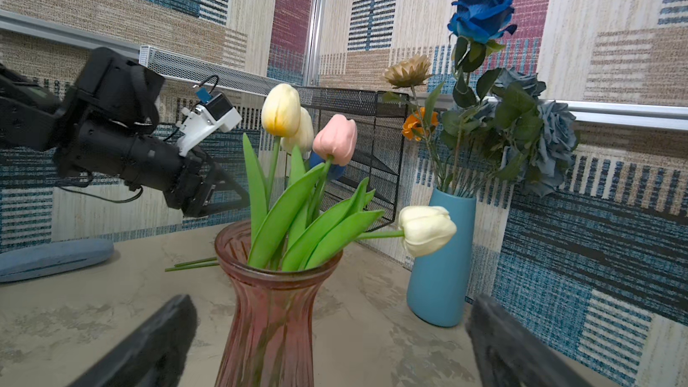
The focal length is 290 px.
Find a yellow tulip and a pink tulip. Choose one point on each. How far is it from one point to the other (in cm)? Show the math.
Yellow tulip: pixel (281, 106), depth ≈ 24.5 cm
Pink tulip: pixel (334, 142), depth ≈ 24.1 cm
Offset in the image plane ≈ 5.4 cm
Depth offset = 24.5 - 24.1 = 0.4 cm
Total distance = √(offset in the image plane² + depth offset²) = √(5.4² + 0.4²) = 5.4 cm
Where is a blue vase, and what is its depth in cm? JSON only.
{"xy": [441, 270], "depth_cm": 48.3}
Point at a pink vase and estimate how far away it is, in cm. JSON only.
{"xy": [267, 362], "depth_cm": 20.6}
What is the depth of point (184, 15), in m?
0.698
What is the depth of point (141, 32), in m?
0.646
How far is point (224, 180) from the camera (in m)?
0.364
